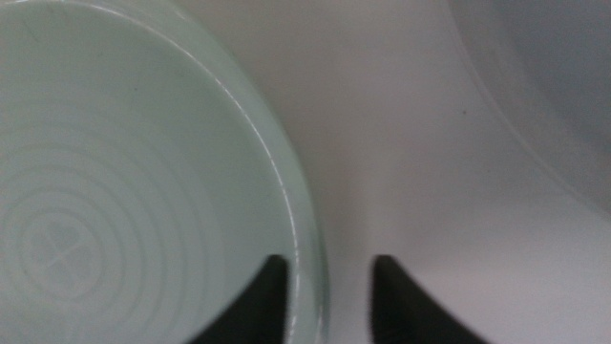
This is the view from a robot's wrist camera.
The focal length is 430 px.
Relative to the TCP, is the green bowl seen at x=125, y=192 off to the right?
no
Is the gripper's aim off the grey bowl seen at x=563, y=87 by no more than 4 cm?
no
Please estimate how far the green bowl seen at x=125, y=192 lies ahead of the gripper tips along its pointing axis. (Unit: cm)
3.3
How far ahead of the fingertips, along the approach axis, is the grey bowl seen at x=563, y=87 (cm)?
2.2
